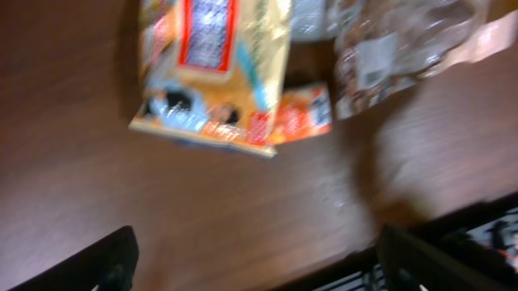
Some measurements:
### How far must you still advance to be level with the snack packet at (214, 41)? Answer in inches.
The snack packet at (214, 41) is 6.2in ahead.

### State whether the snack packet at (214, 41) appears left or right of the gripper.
Confirmed: left.

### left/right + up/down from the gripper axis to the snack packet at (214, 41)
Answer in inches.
It's 1.4in left and 2.2in up in the gripper's frame.

